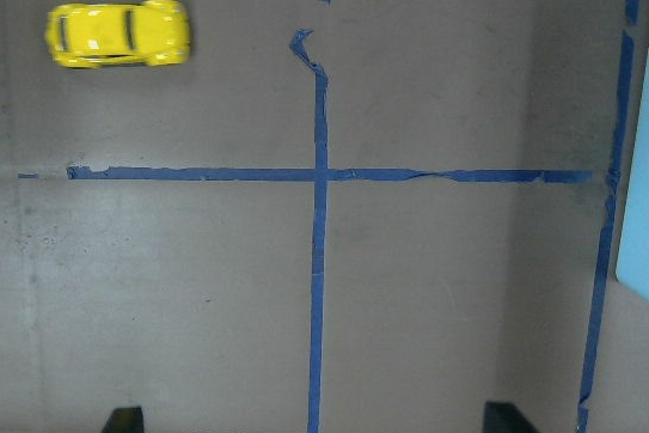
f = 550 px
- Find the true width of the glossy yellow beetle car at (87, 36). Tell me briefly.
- For the glossy yellow beetle car at (87, 36), the width is 4.3 cm.
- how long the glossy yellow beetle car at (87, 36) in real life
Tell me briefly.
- The overall length of the glossy yellow beetle car at (87, 36) works out to 10.9 cm.
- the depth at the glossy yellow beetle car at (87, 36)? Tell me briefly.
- From the lens, the glossy yellow beetle car at (87, 36) is about 41.8 cm away.
